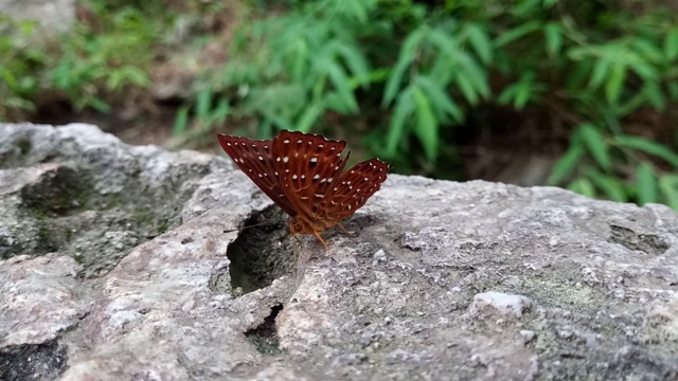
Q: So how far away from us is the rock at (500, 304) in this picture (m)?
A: 0.208 metres
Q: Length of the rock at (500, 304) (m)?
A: 0.013 metres
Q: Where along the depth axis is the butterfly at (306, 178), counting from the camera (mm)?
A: 228 millimetres
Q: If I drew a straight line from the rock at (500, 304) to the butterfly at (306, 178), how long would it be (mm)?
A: 57 millimetres
